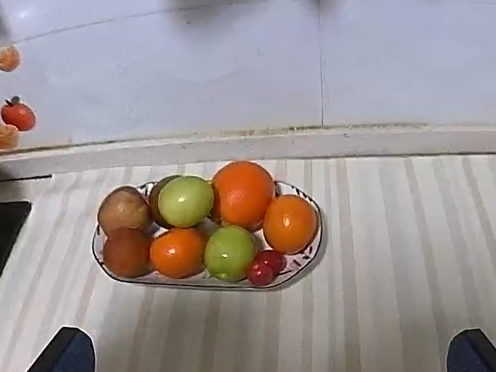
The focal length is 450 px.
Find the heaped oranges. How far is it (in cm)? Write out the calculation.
Position in the image: (244, 193)
Edge pixels: (235, 224), (250, 161)
Apparent size = √((250 − 235)² + (224 − 161)²) = 65 px
Actual size ≈ 7.1 cm
Depth = focal length × actual size / apparent size = 450 × 7.1 / 65 = 49.2 cm
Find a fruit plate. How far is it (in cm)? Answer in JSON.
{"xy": [301, 264], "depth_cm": 46.4}
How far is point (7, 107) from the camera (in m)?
0.56
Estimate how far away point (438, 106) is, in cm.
53.9
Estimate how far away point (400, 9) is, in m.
0.45
